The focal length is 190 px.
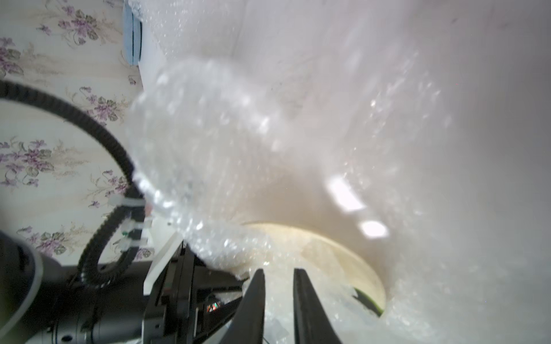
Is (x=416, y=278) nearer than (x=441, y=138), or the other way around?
(x=441, y=138)

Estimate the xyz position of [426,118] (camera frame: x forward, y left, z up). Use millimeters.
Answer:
(113, -88, 29)

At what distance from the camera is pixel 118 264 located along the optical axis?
15.6 centimetres

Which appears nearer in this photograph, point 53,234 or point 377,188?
point 377,188

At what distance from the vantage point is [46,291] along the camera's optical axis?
12.9 cm

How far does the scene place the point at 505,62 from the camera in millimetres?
89

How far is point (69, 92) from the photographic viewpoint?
0.539 metres

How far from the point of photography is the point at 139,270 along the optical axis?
0.163 meters

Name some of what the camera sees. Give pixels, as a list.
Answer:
- cream plate (330, 245)

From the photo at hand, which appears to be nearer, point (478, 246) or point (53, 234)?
point (478, 246)

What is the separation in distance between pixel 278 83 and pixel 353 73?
0.246ft

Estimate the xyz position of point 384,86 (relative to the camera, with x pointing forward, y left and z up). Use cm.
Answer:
(12.5, -7.0, 5.1)

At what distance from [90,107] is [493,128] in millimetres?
821

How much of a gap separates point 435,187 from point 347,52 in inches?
3.97

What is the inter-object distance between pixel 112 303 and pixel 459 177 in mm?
245

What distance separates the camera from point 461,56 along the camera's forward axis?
0.322 ft

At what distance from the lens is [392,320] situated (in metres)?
0.155

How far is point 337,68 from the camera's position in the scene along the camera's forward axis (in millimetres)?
144
